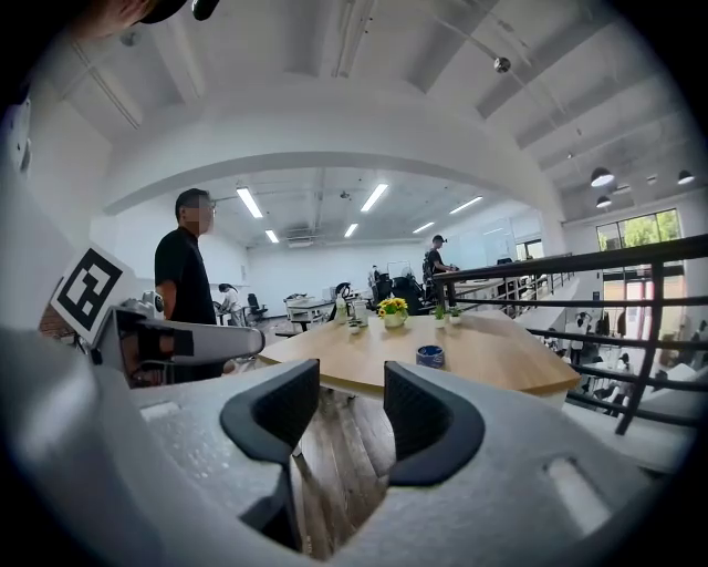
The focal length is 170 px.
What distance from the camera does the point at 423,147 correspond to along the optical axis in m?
1.427

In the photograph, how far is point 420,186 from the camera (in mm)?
3865

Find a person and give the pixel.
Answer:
(186, 298)

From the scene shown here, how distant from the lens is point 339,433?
0.934m

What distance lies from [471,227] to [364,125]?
4.894 metres

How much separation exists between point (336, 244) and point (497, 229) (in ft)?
17.136

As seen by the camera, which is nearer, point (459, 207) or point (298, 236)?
point (459, 207)

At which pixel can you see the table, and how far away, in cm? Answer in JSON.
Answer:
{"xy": [355, 357], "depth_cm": 61.6}

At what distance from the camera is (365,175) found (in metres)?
3.411

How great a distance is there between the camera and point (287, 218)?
483.0cm

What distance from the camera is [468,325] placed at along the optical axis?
0.723m

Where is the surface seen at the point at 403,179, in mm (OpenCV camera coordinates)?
(1214, -2450, 3628)

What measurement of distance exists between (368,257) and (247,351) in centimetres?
595.7

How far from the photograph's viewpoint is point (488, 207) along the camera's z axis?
13.367 ft

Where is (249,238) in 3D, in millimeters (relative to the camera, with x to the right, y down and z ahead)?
(-3816, -1546, 5495)

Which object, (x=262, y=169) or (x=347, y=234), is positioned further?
(x=347, y=234)

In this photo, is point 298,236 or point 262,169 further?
point 298,236

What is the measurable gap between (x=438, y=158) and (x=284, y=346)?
221.6 centimetres

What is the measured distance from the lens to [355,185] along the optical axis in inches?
149.07
